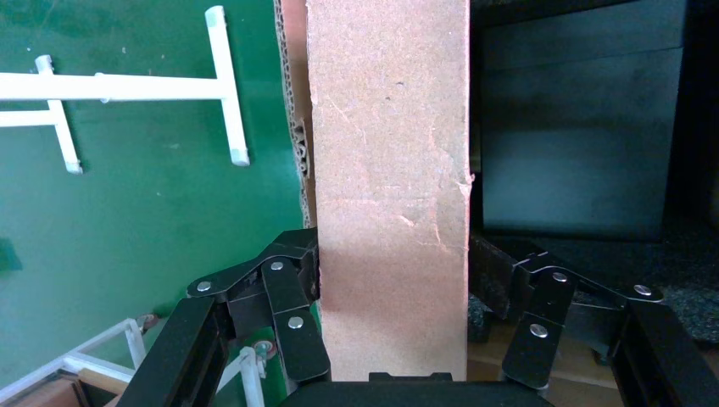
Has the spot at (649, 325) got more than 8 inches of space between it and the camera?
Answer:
no
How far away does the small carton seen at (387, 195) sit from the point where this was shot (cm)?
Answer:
13
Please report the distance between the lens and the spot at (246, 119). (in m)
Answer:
1.24
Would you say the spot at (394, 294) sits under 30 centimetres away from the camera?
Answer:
yes
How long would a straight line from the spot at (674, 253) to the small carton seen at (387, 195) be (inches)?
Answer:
13
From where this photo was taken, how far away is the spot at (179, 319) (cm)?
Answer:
10
